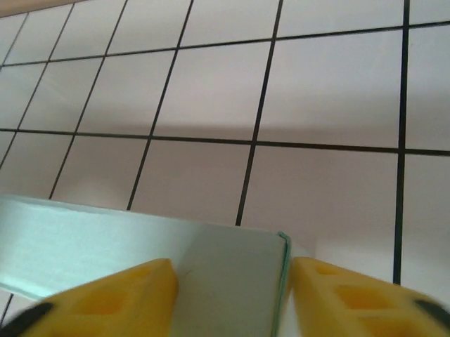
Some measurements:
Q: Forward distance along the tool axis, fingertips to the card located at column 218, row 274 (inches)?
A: Approximately 0.2 in
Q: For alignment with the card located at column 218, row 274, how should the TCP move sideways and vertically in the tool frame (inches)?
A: 0.2 in left; 0.2 in down
